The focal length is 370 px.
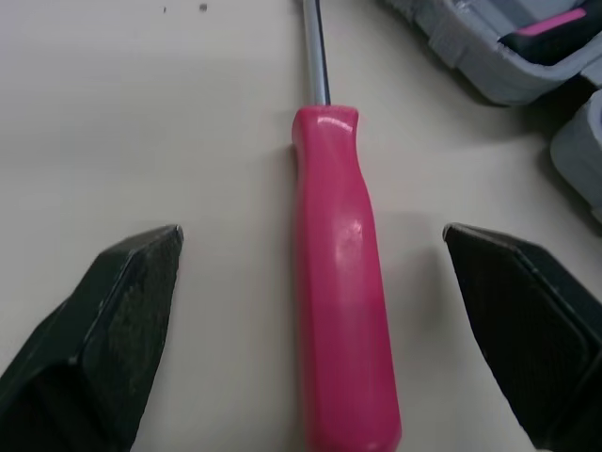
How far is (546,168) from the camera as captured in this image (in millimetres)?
117

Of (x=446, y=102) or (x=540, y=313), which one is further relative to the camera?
(x=446, y=102)

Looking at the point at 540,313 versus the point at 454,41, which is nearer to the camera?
the point at 540,313

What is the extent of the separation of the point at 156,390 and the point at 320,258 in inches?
1.94

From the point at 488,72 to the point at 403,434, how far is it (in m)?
0.109

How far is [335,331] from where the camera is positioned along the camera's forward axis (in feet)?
0.262

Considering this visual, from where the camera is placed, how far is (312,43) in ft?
0.414

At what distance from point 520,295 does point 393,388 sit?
3.2 centimetres

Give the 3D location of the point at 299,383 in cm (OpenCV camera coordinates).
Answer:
(0.0, 3.8, 8.9)

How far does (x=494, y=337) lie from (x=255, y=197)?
0.069 meters

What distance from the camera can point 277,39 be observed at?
129mm

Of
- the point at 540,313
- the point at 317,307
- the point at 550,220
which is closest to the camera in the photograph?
the point at 540,313

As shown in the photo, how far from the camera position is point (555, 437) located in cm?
6.2

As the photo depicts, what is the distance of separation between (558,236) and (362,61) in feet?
0.272

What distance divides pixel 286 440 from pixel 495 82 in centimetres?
12.0

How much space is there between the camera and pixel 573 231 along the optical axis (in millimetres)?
109

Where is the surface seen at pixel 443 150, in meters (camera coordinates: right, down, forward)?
(0.045, -0.024, 0.116)

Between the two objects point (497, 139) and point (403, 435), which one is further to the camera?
point (497, 139)

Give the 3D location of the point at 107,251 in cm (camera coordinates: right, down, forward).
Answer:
(-3.6, 0.5, 6.9)

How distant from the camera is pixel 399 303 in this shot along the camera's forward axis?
0.323 feet

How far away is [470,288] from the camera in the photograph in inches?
3.41

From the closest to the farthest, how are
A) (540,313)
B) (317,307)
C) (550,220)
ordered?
(540,313) < (317,307) < (550,220)

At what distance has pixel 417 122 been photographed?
0.390 feet
